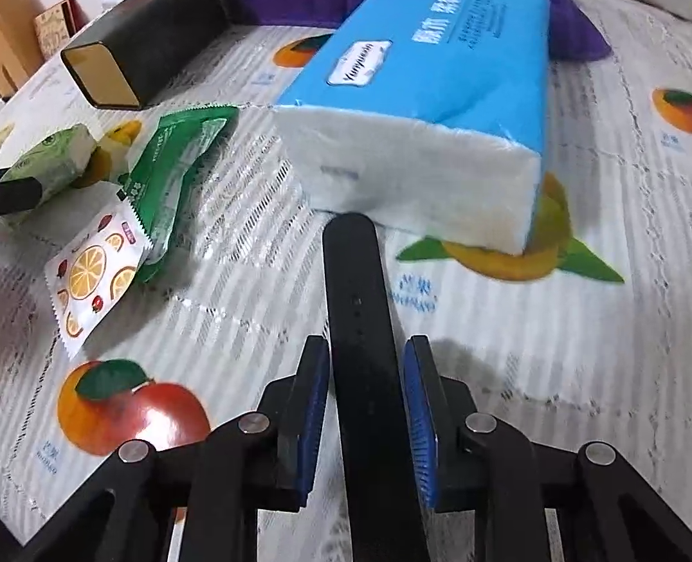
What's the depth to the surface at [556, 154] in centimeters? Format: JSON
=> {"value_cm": 16}
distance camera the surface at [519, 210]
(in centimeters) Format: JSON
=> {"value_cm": 12}
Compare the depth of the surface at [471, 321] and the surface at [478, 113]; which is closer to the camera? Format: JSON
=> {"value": "surface at [478, 113]"}
